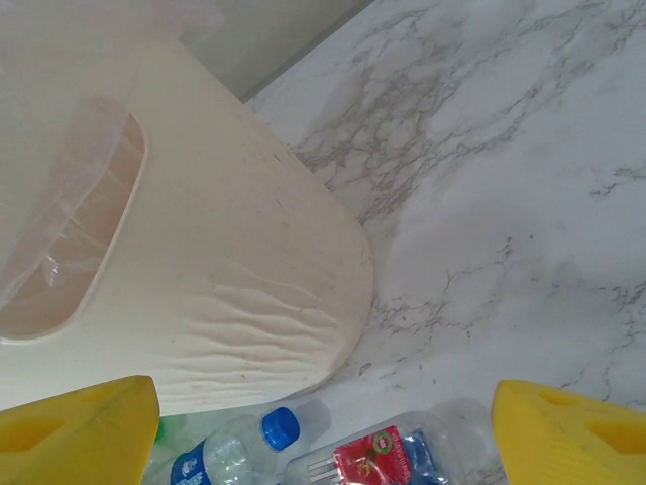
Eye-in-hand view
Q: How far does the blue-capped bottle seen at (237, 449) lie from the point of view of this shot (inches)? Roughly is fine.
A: 13
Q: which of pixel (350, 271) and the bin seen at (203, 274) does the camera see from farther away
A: pixel (350, 271)
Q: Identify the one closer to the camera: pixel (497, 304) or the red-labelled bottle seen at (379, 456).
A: red-labelled bottle seen at (379, 456)
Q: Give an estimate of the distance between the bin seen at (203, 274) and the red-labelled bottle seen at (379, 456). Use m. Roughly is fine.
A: 0.17
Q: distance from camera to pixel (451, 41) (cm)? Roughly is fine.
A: 39
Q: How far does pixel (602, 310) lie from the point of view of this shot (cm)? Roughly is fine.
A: 26
